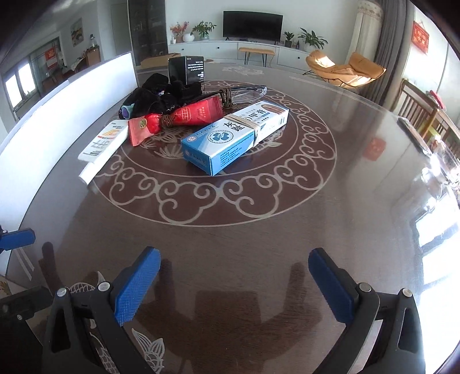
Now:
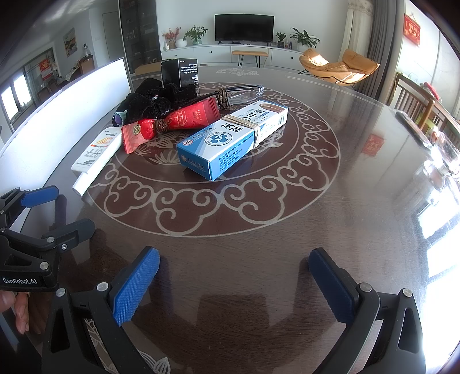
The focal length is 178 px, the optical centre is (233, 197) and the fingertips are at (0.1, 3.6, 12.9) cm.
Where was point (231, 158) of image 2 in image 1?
[232, 156]
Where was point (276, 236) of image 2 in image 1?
[269, 229]
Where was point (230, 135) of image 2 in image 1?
[232, 134]
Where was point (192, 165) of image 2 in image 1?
[195, 160]
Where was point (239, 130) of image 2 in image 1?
[240, 129]
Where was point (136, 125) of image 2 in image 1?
[143, 119]
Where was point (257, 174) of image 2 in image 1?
[255, 171]
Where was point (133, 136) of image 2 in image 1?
[139, 129]
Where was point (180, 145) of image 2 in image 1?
[184, 141]
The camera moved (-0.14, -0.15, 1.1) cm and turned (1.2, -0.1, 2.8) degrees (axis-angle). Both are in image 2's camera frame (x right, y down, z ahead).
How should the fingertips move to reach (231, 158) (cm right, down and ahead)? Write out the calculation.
Match in image 1: (232, 156)
Lens distortion: small
Corrected for the turn = (232, 156) rotated by (-1.2, 0.1, -2.8) degrees = (230, 160)
Parallax in y = 160 − 158 = 2 px, too small to triangulate
Depth ≈ 15.0 cm
Right of the camera = (x − centre x) × depth ÷ focal length = (231 − 233) × 15.0 ÷ 178 = -0.2 cm
Down from the camera = (y − centre y) × depth ÷ focal length = (158 − 197) × 15.0 ÷ 178 = -3.3 cm
From the fingertips = (right, down, depth) − fingertips = (-0.2, -3.3, 15.0) − (0.1, 3.6, 12.9) = (-0.3, -6.9, 2.1) cm
Would the fingertips close on that exact spot? no
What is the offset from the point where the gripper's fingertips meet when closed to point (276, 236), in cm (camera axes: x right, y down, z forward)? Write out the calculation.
Match in image 1: (269, 229)
Lens distortion: small
Corrected for the turn = (269, 229) rotated by (-1.2, 0.1, -2.8) degrees = (271, 231)
Parallax in x = 271 − 276 = -5 px, too small to triangulate
Depth ≈ 12.3 cm
Right of the camera ≈ 3.1 cm
Down from the camera ≈ 2.8 cm
From the fingertips = (right, down, depth) − fingertips = (3.1, 2.8, 12.3) − (0.1, 3.6, 12.9) = (3.0, -0.8, -0.6) cm
Would the fingertips close on that exact spot? maybe
